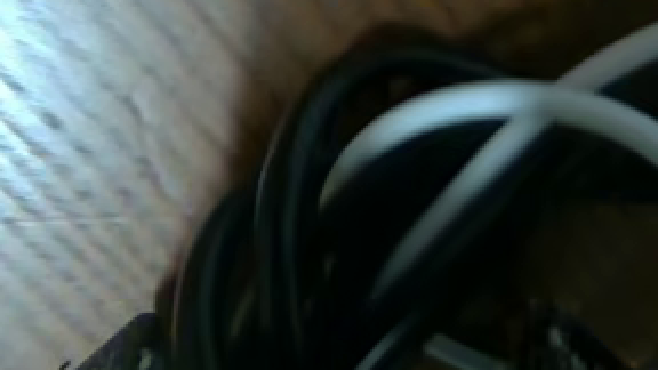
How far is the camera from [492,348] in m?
0.104

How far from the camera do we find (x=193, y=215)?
3.69 inches

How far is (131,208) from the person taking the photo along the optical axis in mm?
93

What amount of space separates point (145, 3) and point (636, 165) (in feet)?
0.196

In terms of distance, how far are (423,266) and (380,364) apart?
14mm

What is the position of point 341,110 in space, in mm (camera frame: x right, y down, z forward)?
(1, -9, 86)

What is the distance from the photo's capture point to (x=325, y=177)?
8.8cm

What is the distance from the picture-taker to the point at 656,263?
10.0 centimetres

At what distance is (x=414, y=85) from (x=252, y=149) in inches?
0.83

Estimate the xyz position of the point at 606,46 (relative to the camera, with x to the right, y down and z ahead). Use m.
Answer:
(0.033, -0.017, 0.087)

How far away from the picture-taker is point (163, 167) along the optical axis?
91 mm

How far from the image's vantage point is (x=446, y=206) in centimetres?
8.7

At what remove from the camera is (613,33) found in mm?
87

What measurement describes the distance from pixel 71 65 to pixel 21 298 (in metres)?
0.033

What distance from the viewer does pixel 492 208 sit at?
0.282 ft

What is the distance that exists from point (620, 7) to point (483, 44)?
0.017 meters

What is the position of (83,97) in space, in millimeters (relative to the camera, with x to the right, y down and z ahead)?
(-29, -10, 86)

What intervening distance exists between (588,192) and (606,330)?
0.085ft
